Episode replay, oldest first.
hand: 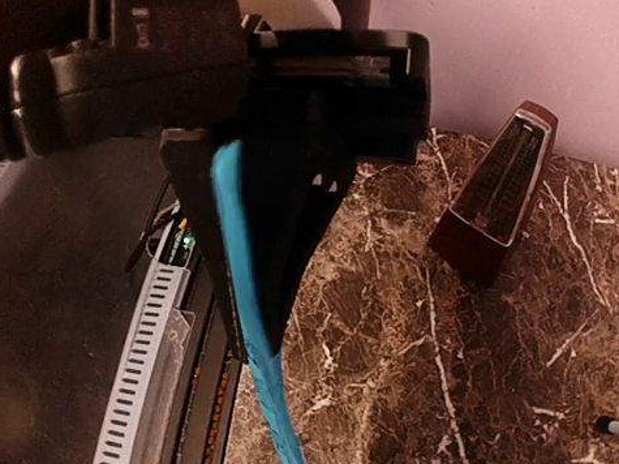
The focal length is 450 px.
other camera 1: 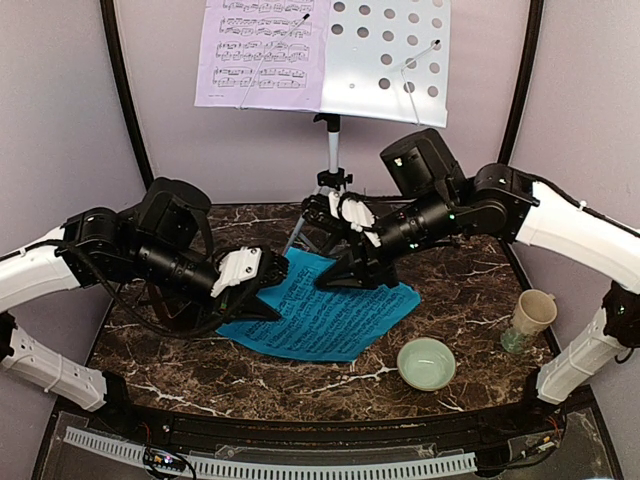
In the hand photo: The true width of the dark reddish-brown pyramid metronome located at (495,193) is 72 millimetres.
